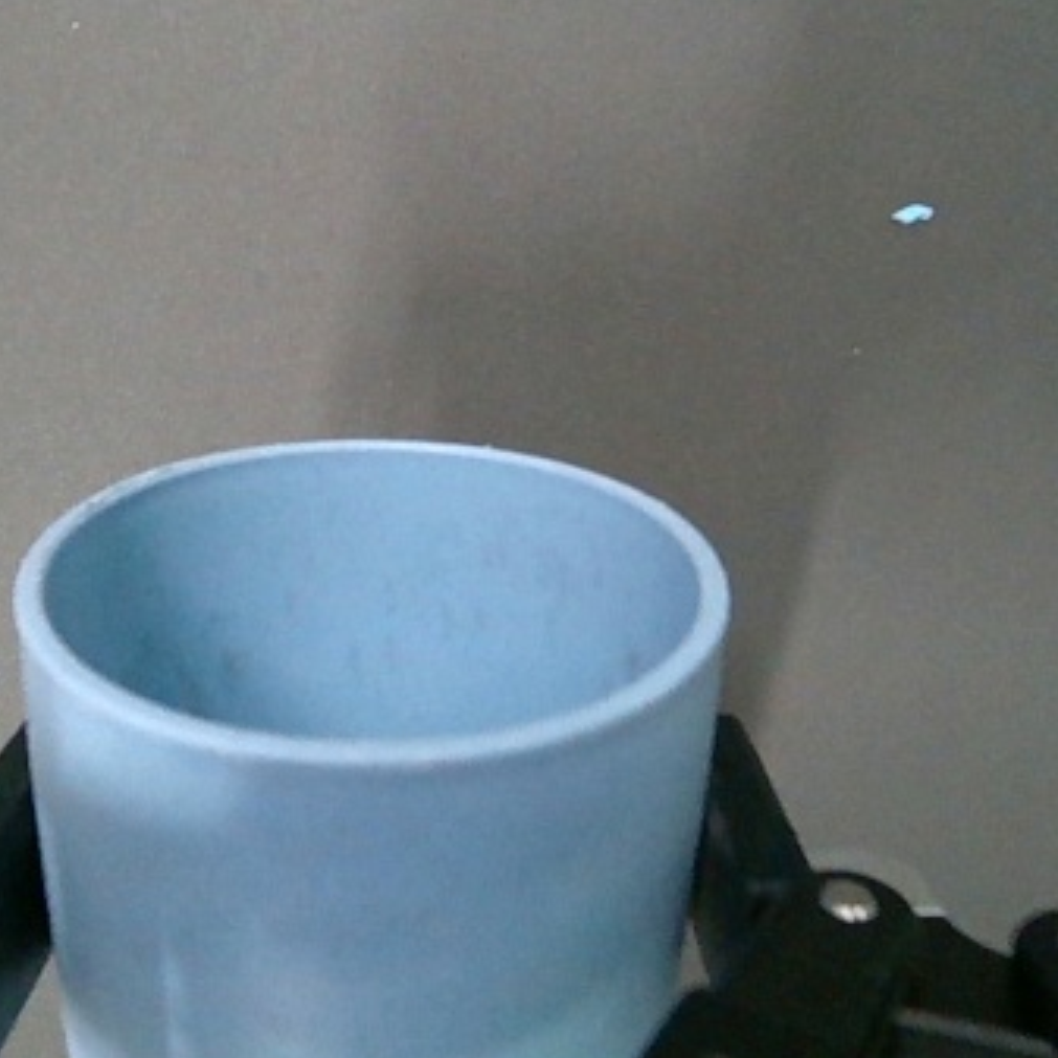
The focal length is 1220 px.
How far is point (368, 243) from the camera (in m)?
0.240
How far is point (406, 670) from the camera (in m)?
0.172
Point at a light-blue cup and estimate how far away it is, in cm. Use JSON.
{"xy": [372, 698], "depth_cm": 17.2}
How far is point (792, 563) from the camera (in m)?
0.243
